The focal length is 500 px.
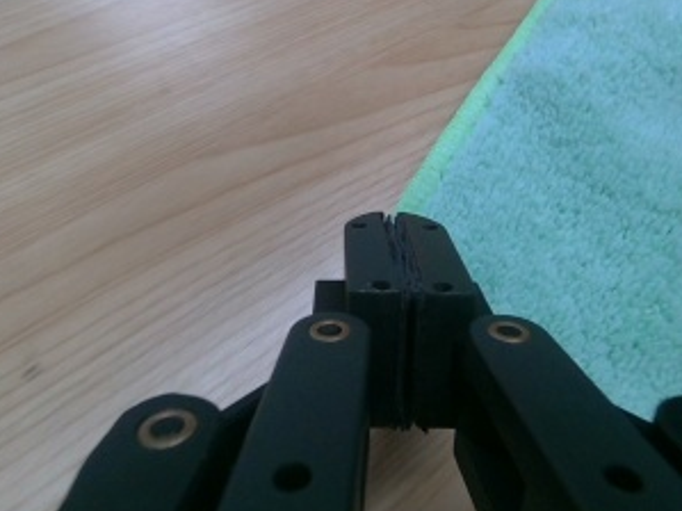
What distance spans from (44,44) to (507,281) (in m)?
0.144

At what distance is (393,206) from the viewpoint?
122 millimetres

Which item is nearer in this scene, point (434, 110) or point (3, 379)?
point (3, 379)

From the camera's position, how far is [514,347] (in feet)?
0.232

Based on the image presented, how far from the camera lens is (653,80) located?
0.144 meters

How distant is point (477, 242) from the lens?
108mm

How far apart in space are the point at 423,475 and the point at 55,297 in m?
0.089

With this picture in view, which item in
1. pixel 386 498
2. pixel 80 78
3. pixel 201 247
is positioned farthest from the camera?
pixel 80 78

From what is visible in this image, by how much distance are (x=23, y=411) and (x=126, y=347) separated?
23mm

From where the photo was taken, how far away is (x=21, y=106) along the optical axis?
13.6 cm

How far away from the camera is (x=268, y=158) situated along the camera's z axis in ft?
0.433

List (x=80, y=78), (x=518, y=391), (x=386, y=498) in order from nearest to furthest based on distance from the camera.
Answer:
(x=518, y=391), (x=386, y=498), (x=80, y=78)

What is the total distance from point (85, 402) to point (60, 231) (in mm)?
42

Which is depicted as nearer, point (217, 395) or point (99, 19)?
point (217, 395)

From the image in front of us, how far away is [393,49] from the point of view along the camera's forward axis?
15.2 cm

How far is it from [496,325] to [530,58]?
106 millimetres

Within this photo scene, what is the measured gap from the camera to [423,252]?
0.299 ft

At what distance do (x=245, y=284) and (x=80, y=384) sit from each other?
0.040 metres

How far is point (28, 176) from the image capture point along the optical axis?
12.6 cm

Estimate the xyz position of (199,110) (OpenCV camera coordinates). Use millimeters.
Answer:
(-39, -40, 138)

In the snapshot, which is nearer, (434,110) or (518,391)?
(518,391)

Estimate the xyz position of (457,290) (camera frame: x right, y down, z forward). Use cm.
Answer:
(1.9, 0.6, 7.9)

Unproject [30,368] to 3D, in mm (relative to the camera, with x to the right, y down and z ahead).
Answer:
(-65, 24, 106)
